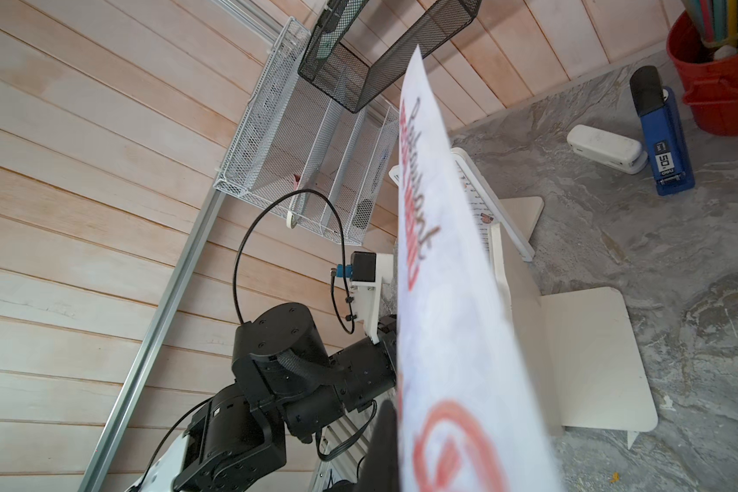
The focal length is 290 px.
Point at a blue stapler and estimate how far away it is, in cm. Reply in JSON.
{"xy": [654, 99], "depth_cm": 35.2}
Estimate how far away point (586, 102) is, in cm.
48.6
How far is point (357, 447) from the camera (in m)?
0.643
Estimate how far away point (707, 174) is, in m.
0.333
